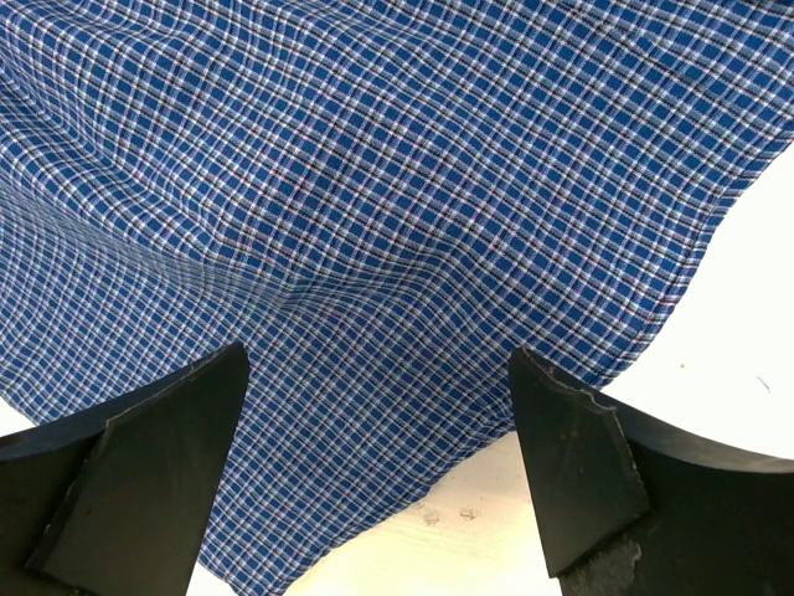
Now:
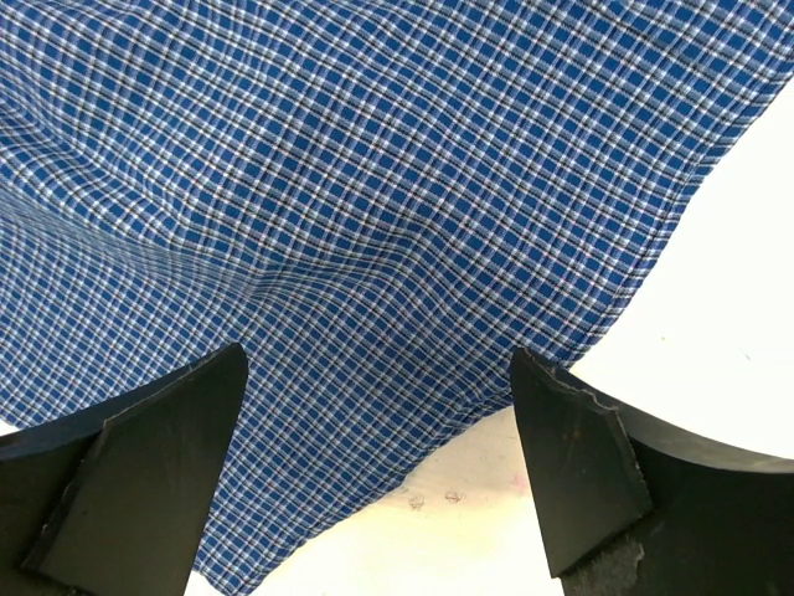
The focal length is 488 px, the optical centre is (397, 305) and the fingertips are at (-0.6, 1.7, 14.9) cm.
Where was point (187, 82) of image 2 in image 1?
[225, 102]
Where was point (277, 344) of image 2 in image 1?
[305, 355]
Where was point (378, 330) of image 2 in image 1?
[406, 343]
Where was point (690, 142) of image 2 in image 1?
[713, 174]
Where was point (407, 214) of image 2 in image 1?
[436, 234]
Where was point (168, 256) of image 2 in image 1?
[201, 269]
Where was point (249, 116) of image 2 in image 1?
[285, 136]
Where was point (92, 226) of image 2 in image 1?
[130, 240]
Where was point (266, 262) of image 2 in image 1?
[296, 278]
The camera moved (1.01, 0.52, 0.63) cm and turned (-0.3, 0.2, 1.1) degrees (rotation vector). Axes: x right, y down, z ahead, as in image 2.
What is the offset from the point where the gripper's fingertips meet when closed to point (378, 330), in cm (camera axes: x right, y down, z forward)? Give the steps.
Match in image 1: (406, 343)
Lens distortion: small
With the camera's turn undone = (406, 343) rotated by (0.3, -0.2, -1.1) degrees = (405, 340)
Disparity in x = 405 - 378 = 27 px
Pixels from centre = 405 - 397 = 8 px
Depth = (focal length * move right - pixels from centre * move ahead) / disparity = (488 * 1.01 - 8 * 0.63) / 27 = (492.88 - 5.04) / 27 = 487.84 / 27 = 18.1 cm
Right of the camera = (x - centre x) * depth / focal length = (378 - 397) * 18.1 / 488 = -0.7 cm
Down from the camera = (y - centre y) * depth / focal length = (330 - 305) * 18.1 / 488 = 0.9 cm
Offset = (right, down, depth) - fingertips = (-0.7, 0.9, 18.1) - (-0.6, 1.7, 14.9) = (-0.1, -0.8, 3.2) cm
Between the fingers? no
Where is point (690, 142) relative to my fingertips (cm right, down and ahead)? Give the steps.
Match in image 1: (713, 174)
Lens distortion: small
With the camera's turn undone = (713, 174) rotated by (0.3, -0.2, -1.1) degrees = (708, 166)
Disparity in y = 166 - 142 = 24 px
Pixels from centre = 166 - 305 = -139 px
Depth = (focal length * move down - pixels from centre * move ahead) / disparity = (488 * 0.52 - (-139) * 0.63) / 24 = (253.76 - (-87.57)) / 24 = 341.33 / 24 = 14.2 cm
Right of the camera ≈ 8.7 cm
Down from the camera ≈ -4.8 cm
Offset = (right, down, depth) - fingertips = (8.7, -4.8, 14.2) - (-0.6, 1.7, 14.9) = (9.3, -6.5, -0.7) cm
Between the fingers? no
